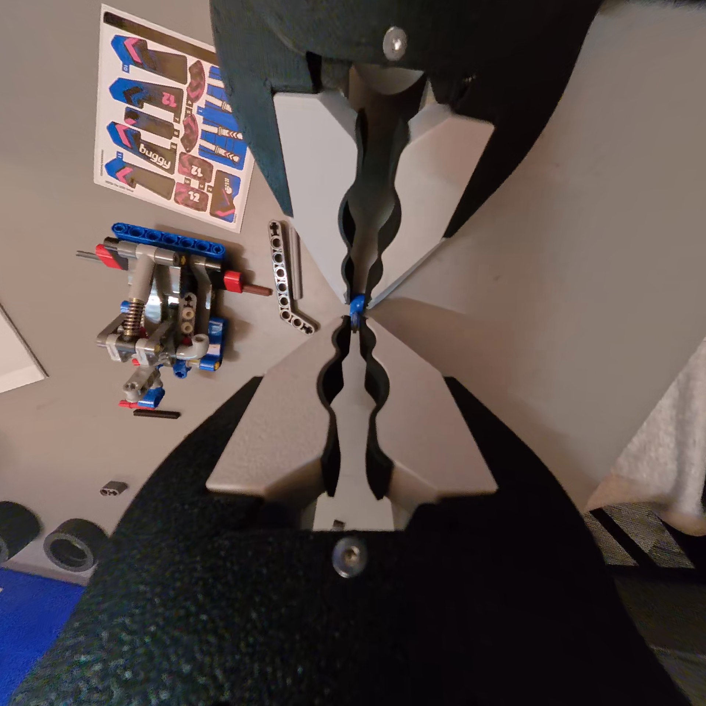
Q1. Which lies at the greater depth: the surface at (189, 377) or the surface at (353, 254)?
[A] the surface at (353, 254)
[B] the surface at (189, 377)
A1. [B] the surface at (189, 377)

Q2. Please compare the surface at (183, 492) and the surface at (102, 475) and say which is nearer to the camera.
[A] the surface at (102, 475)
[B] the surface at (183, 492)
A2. [B] the surface at (183, 492)

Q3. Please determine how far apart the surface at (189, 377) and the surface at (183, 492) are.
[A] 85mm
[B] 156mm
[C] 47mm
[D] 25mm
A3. [B] 156mm

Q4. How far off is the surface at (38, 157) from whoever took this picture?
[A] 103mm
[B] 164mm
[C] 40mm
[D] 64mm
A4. [B] 164mm

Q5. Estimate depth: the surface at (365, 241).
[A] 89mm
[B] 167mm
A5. [B] 167mm

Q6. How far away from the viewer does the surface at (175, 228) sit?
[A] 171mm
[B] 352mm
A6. [A] 171mm

